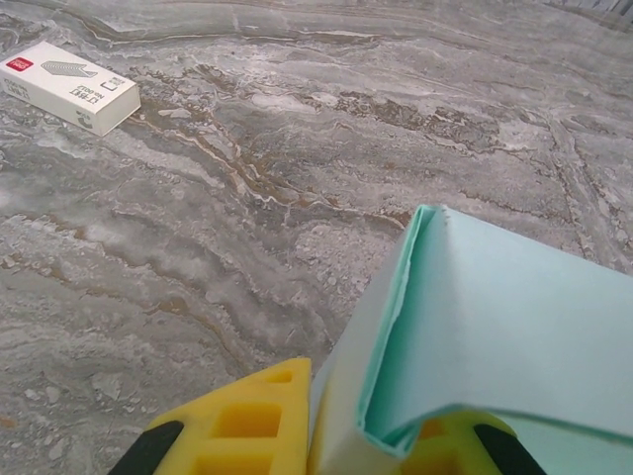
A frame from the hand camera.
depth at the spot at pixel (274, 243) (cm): 17.6
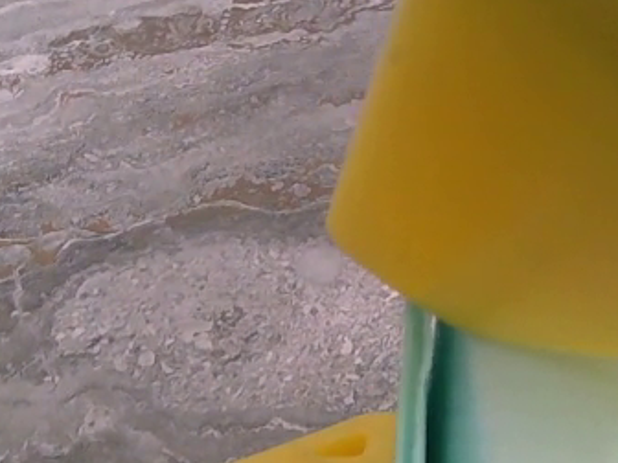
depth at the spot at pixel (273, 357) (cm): 17.4
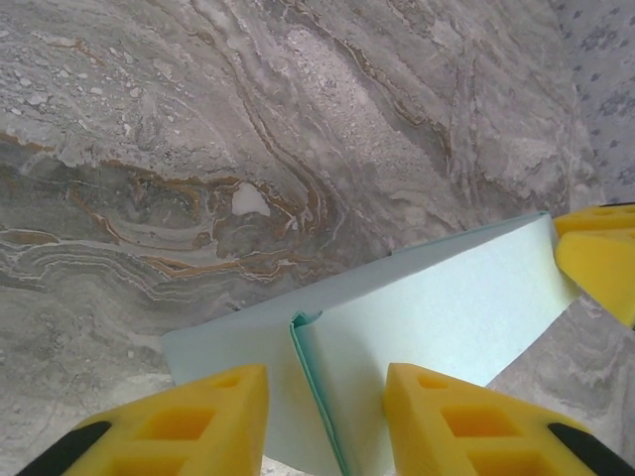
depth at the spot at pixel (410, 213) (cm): 28.1
